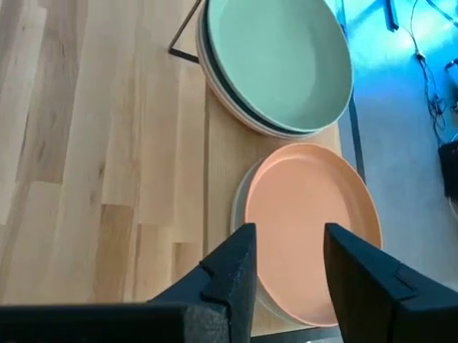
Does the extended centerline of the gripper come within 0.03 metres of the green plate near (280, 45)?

No

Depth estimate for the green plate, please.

0.384 metres

